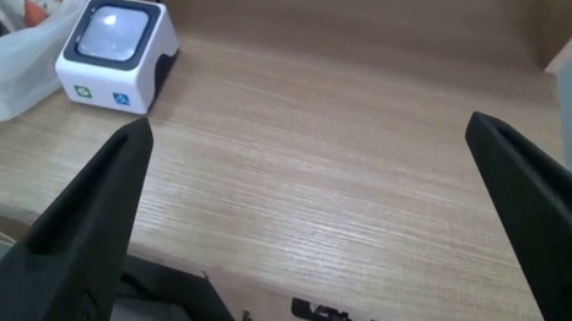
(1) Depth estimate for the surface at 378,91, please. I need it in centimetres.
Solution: Roughly 50.0 cm
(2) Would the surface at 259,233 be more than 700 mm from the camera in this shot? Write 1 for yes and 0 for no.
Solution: 0
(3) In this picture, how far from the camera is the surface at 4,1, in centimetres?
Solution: Roughly 44.0 cm
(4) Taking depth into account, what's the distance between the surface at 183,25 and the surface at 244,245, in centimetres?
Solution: Roughly 31.9 cm
